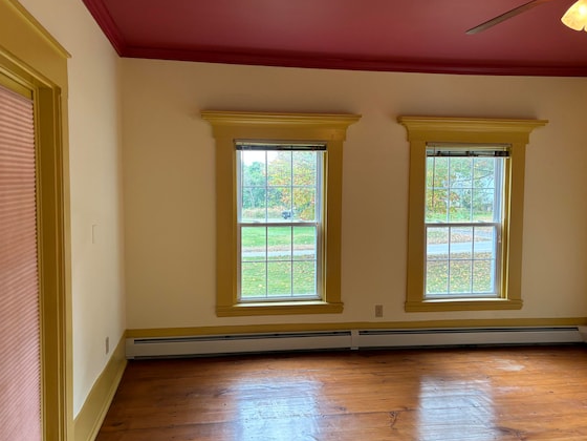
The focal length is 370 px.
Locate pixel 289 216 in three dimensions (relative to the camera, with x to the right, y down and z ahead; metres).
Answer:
(-0.04, -0.04, 3.47)

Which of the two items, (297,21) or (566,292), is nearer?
(297,21)

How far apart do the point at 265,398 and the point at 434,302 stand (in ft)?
6.15

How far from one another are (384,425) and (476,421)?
0.62 m

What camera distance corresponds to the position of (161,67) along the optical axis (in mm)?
3122

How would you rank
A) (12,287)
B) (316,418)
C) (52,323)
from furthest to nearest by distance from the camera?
(316,418)
(52,323)
(12,287)

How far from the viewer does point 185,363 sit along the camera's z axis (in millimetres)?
3237

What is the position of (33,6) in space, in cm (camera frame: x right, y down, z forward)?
(-108, -88, 149)

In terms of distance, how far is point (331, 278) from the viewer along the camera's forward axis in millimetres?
3487

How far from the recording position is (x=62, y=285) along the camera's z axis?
1.83 m

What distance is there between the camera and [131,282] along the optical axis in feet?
10.7

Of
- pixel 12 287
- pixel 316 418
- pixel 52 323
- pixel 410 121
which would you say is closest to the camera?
pixel 12 287

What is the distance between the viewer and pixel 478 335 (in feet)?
12.2

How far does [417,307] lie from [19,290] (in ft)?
10.4

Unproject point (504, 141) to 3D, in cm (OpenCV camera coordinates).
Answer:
(200, -75, 355)

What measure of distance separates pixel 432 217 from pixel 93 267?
293 centimetres

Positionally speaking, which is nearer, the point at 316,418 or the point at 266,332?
the point at 316,418

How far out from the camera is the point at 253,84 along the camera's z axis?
10.7ft

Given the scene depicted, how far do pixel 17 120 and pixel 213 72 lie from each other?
1932 mm

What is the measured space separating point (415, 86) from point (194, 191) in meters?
2.25

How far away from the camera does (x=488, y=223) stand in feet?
12.2

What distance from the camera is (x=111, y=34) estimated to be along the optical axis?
8.70ft

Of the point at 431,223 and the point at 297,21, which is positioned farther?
the point at 431,223
